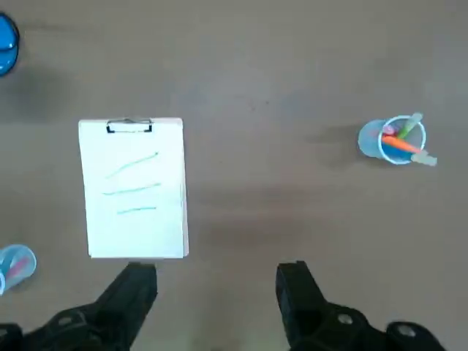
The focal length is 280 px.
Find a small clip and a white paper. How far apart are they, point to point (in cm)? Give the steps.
Small clip: at (129, 126), depth ≈ 59.6 cm
White paper: at (135, 219), depth ≈ 63.0 cm
Gap across the image ≈ 20.3 cm
Depth gap = 63.0 − 59.6 = 3.4 cm
Total distance = √(gap across the image² + depth gap²) = √(20.3² + 3.4²) = 20.6 cm
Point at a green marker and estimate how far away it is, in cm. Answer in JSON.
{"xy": [410, 126], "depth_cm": 51.7}
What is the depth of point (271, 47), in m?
0.584
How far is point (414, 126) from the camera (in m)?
0.527
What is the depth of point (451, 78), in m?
0.600
